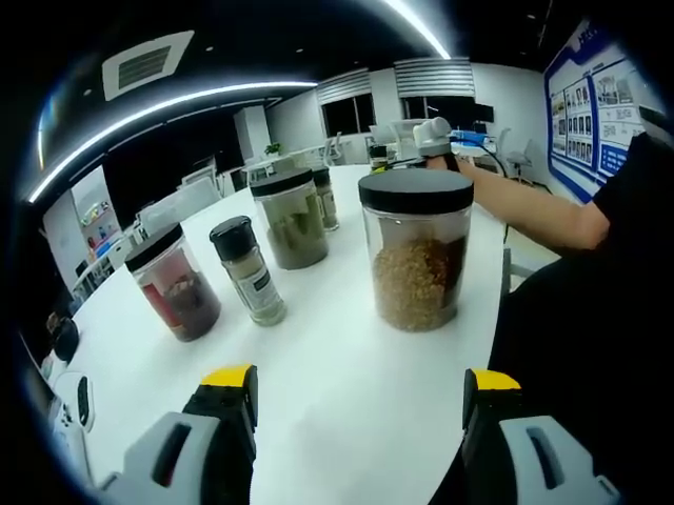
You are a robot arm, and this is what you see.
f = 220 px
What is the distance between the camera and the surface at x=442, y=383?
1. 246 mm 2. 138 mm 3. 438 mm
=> 2.
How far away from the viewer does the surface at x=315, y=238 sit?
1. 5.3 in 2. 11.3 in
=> 2.
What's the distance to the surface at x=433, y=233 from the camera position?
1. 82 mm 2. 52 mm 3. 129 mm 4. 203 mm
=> 3.
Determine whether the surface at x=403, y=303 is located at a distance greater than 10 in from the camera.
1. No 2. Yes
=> 1.
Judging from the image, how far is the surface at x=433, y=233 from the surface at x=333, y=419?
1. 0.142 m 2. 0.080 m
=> 1.
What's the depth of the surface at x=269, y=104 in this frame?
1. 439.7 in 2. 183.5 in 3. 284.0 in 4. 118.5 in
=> 2.
